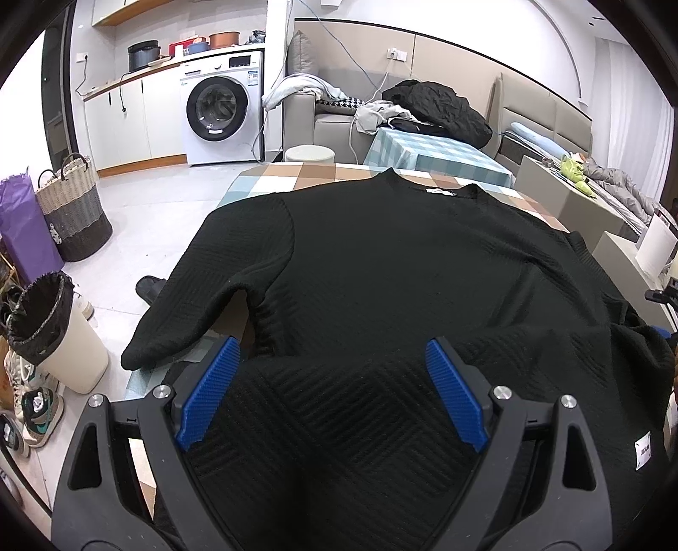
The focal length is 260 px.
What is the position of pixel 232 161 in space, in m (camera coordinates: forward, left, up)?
(1.925, 0.798, 0.873)

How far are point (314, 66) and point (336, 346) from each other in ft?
7.322

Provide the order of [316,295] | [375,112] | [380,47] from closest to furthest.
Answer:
[316,295] < [375,112] < [380,47]

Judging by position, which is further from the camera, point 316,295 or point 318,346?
point 316,295

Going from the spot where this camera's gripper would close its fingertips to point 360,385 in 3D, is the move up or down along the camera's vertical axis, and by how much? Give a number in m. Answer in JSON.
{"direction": "down", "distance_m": 0.043}

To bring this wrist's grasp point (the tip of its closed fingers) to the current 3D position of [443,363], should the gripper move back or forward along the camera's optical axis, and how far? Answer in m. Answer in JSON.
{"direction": "back", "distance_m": 0.038}

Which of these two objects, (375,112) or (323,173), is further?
(375,112)

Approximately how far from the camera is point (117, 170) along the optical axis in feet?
6.144

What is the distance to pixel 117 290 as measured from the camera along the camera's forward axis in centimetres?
86.9

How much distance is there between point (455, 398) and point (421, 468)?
0.298ft

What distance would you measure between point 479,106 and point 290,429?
3.313 metres

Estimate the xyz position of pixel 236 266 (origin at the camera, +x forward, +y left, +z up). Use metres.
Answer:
(0.234, 0.087, 0.002)

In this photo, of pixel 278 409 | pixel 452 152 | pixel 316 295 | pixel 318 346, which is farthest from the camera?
pixel 452 152

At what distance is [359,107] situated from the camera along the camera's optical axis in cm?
153.1

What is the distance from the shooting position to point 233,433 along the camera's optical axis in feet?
0.446

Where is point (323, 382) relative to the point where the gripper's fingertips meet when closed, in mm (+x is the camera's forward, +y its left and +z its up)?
(30, 4, -39)

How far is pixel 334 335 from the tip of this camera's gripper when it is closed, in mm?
64

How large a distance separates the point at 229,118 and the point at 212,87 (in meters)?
0.298

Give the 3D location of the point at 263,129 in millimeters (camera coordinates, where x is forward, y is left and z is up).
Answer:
(1783, 514, 1066)

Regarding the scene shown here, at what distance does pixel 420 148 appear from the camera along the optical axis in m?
1.155

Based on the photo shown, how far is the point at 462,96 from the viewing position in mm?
2152

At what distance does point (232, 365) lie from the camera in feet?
0.352

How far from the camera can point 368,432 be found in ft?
0.470

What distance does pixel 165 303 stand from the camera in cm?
20.6

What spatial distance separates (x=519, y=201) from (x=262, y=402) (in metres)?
0.679

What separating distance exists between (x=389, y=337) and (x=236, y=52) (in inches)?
84.30

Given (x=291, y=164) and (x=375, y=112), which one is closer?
(x=291, y=164)
